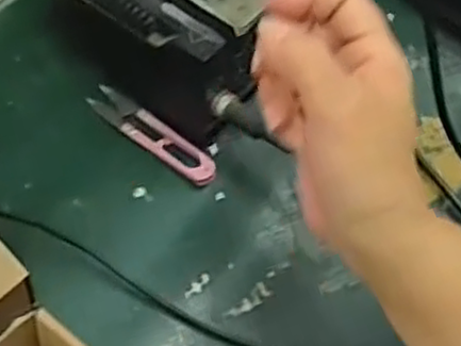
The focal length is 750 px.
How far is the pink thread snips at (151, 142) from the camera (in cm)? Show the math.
Endpoints: (94, 96), (213, 180)
True span ≈ 10.0 cm
Span in pixels = √((213 - 94)² + (180 - 96)²) = 146 px
Distance = focal length · true span / span in pixels = 750 · 10.0 / 146 = 51.4 cm
